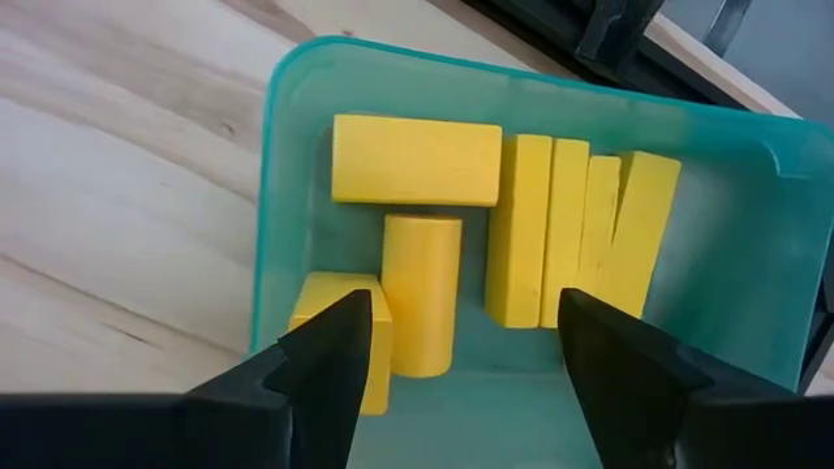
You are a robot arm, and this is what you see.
In reality, the yellow block at (407, 160) is 28 mm wide.
